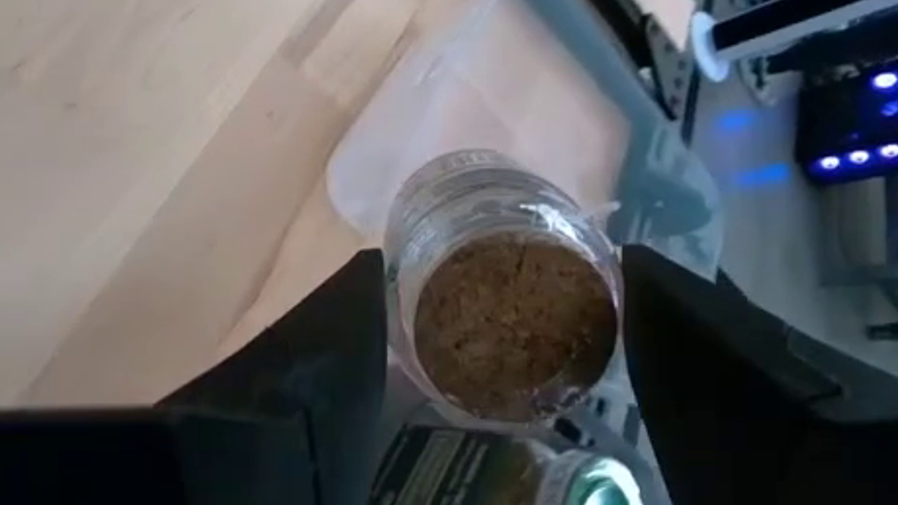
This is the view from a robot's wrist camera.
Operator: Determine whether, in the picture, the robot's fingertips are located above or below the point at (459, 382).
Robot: Above.
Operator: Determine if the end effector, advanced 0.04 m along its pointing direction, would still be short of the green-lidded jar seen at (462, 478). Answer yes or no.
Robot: Yes.
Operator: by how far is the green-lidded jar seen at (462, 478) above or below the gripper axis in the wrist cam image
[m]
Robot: Down 0.124 m.
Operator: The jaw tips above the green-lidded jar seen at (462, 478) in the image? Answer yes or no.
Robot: Yes.
